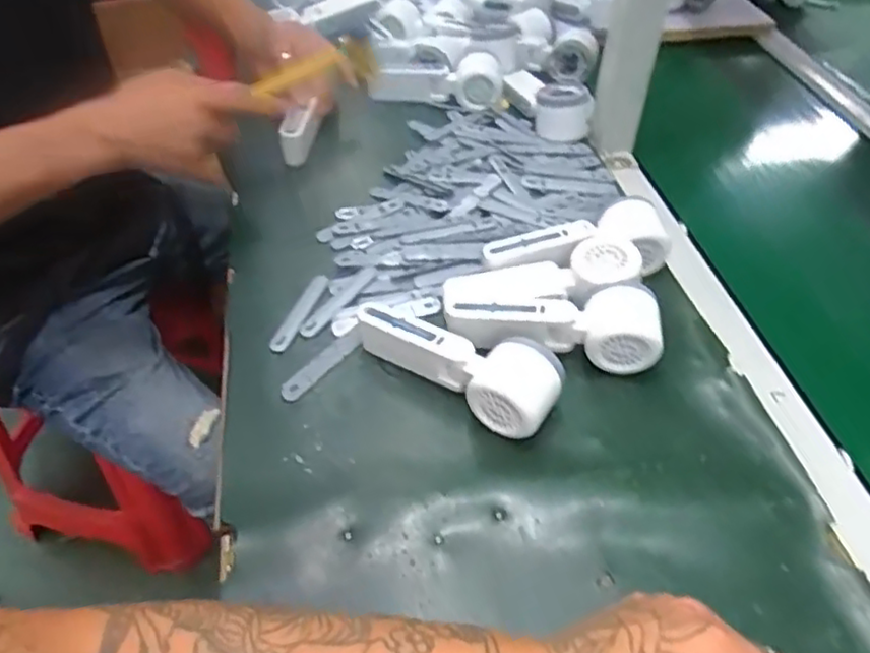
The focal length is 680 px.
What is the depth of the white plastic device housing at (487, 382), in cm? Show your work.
Edges: (363, 304), (544, 420)
Real span ~ 16.5 cm
Apparent span = sqrt((544 - 363)**2 + (420 - 304)**2) = 215 px
Depth = focal length * real span / apparent span = 680 * 16.5 / 215 = 52.2 cm
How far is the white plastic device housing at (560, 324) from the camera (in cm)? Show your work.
Edges: (448, 330), (660, 320)
Real span ~ 17.0 cm
Apparent span = sqrt((660 - 448)**2 + (330 - 320)**2) = 212 px
Depth = focal length * real span / apparent span = 680 * 17.0 / 212 = 54.5 cm
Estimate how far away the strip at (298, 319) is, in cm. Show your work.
Edges: (325, 275), (273, 352)
Real span ~ 7.9 cm
Apparent span = sqrt((325 - 273)**2 + (352 - 275)**2) = 93 px
Depth = focal length * real span / apparent span = 680 * 7.9 / 93 = 57.8 cm
